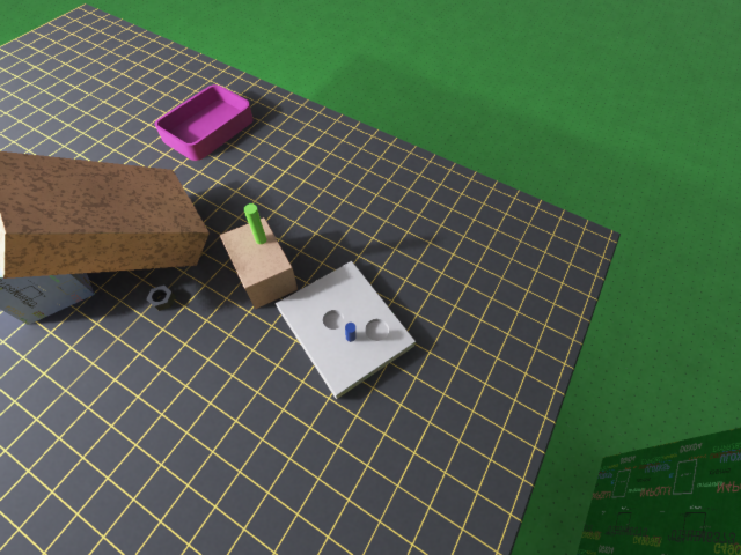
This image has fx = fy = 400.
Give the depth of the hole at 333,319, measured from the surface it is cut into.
0.3 in

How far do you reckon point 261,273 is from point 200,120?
10.6 in

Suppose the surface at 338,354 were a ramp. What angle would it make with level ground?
0 degrees

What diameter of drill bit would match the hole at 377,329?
0.8 in

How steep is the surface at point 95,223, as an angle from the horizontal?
35 degrees

